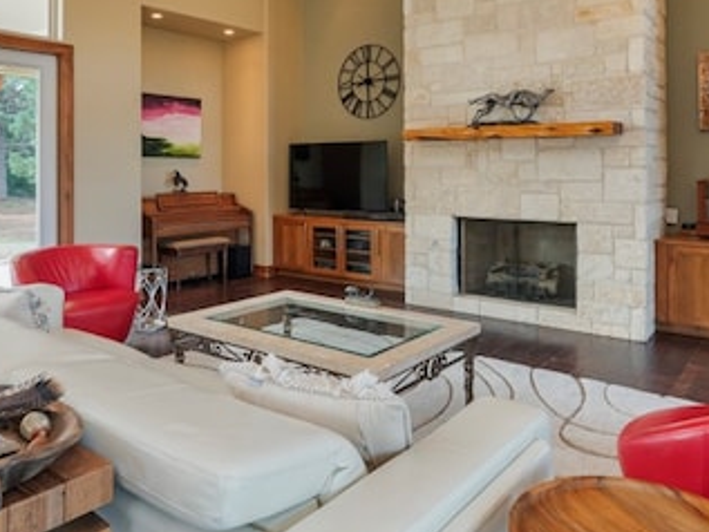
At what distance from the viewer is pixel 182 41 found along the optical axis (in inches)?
273

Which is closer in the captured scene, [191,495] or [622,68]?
[191,495]

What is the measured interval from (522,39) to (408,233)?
2006mm

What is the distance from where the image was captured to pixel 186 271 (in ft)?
22.9

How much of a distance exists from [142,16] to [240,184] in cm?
233

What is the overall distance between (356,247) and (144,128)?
8.83 ft

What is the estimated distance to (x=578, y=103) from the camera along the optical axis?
4850 millimetres

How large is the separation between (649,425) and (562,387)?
75.1 inches

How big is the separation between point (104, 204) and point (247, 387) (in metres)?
4.62

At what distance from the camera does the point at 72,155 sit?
5.35m

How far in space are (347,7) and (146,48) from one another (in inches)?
93.9

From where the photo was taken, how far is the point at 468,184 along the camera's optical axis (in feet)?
18.0

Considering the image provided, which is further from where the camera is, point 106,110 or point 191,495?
point 106,110

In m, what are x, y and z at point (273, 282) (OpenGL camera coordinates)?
(-0.91, -0.13, -6.99)

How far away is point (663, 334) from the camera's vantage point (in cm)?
503

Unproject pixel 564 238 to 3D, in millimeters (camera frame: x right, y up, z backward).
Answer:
(1723, 274, -5291)

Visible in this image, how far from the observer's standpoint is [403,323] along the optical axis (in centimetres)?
349

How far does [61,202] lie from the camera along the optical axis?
5358mm

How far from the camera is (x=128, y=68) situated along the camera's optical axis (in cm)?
566

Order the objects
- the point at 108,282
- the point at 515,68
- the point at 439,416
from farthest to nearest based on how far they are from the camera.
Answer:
1. the point at 515,68
2. the point at 108,282
3. the point at 439,416

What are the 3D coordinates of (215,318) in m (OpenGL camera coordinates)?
(-0.78, -0.26, -3.51)

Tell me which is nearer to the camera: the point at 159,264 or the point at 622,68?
the point at 622,68

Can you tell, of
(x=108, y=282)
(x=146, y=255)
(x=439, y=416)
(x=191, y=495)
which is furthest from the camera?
(x=146, y=255)
